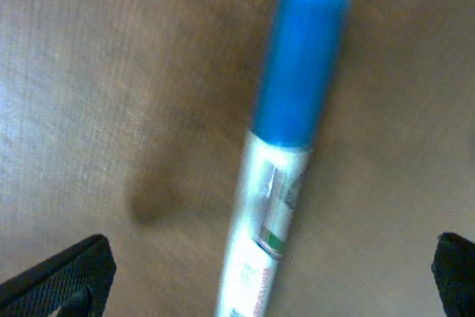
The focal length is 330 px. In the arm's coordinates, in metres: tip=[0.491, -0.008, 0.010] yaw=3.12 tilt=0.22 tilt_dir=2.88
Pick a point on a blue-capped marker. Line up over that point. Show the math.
Blue-capped marker: at (312, 10)
Where the gripper would land: (270, 236)
Error right in the picture ≈ 0.011 m
Error up in the picture ≈ 0.064 m
Picture right, in the arm's axes = (cos(yaw), sin(yaw)) = (cos(3.12), sin(3.12)) = (-1.000, 0.022)
Picture up, in the arm's axes = (-sin(yaw), cos(yaw)) = (-0.022, -1.000)
Move = error right * picture right + error up * picture up = 0.011 * (-1.000, 0.022) + 0.064 * (-0.022, -1.000) = (-0.012, -0.064) m
New position = tip + move = (0.491, -0.008) + (-0.012, -0.064) = (0.479, -0.072) m
Distance to move = sqrt((-0.012)^2 + (-0.064)^2) = 0.065 m
Lined up already (within 0.02 m)? 0.065 >= 0.02, so no
